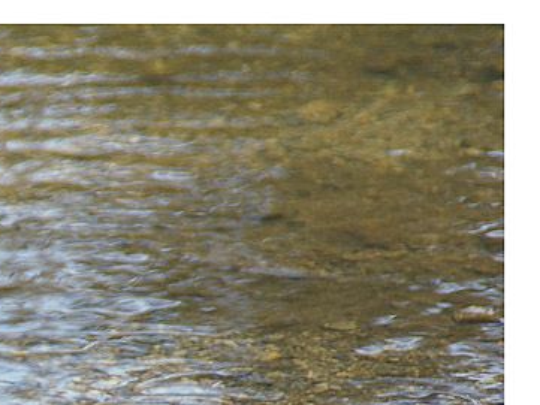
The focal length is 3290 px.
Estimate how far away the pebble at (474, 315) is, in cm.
1771.9
